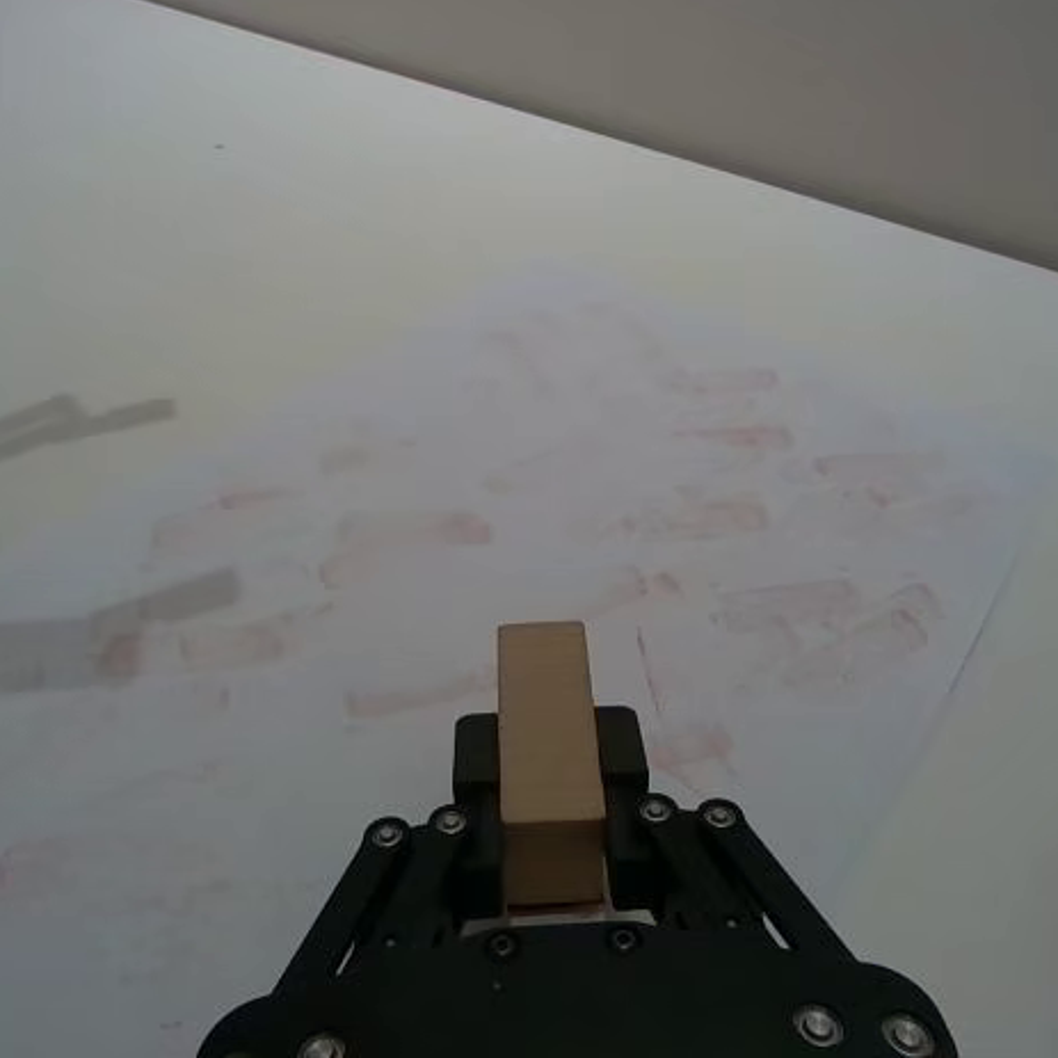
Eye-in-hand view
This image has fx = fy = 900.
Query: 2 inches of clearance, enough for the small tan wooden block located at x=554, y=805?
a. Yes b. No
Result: a
